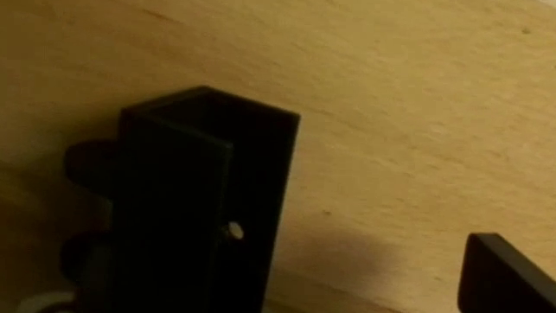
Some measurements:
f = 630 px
<question>camera to pixel <117, 47> distance pls
1: 8.8cm 2: 2.4cm 3: 17.0cm 4: 4.6cm</question>
<answer>3</answer>
<question>camera to pixel <500, 78> distance pls
1: 49.6cm 2: 17.8cm 3: 29.7cm</question>
<answer>2</answer>
<question>camera to pixel <296, 90> distance pls
1: 17.7cm 2: 37.0cm 3: 161.9cm 4: 77.4cm</question>
<answer>1</answer>
<question>camera to pixel <36, 28> distance pls
1: 7.9cm 2: 16.7cm</question>
<answer>2</answer>
<question>camera to pixel <533, 51> distance pls
1: 10.7cm 2: 6.5cm 3: 17.6cm</question>
<answer>3</answer>
<question>camera to pixel <403, 285> distance pls
1: 12.2cm 2: 20.1cm</question>
<answer>2</answer>
